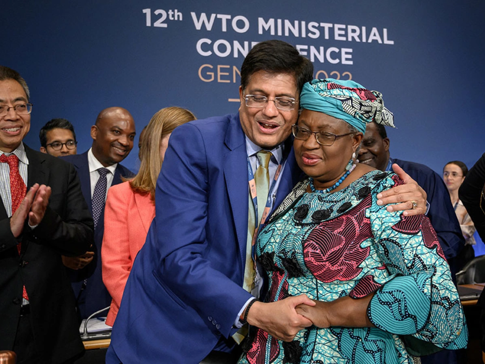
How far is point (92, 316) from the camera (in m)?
2.760
